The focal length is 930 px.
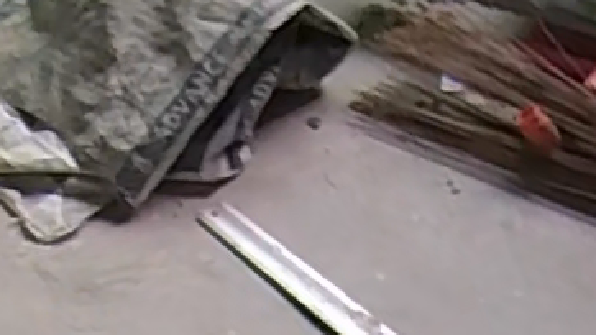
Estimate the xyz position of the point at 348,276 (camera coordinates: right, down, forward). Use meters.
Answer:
(0.052, 0.113, 0.960)

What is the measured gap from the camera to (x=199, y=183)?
1.059 meters

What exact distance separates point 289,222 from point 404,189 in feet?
0.436

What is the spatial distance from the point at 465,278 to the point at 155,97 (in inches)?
15.65

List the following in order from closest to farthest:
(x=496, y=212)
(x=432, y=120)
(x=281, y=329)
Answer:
1. (x=281, y=329)
2. (x=496, y=212)
3. (x=432, y=120)

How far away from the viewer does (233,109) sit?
1.054m

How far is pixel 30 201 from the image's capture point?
1.051 meters

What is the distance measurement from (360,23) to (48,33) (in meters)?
0.415

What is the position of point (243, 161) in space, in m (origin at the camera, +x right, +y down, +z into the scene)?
(-0.063, -0.007, 1.076)

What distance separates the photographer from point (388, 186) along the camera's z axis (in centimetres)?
103.4

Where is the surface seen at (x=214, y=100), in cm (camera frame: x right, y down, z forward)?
(-9.4, -7.4, 104.0)

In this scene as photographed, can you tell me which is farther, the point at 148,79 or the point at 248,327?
the point at 148,79

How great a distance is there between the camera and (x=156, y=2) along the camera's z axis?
111.9 cm

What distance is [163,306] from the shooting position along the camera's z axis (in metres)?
0.928

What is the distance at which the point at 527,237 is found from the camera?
38.21 inches

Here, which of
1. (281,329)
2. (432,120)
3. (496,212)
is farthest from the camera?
(432,120)

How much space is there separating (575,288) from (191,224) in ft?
1.321

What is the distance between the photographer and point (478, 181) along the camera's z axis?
102.5 centimetres

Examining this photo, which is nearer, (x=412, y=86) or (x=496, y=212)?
(x=496, y=212)

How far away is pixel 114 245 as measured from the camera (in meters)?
1.001

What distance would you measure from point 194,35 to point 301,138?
17.4 cm

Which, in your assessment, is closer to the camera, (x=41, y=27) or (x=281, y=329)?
(x=281, y=329)

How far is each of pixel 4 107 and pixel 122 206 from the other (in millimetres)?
225
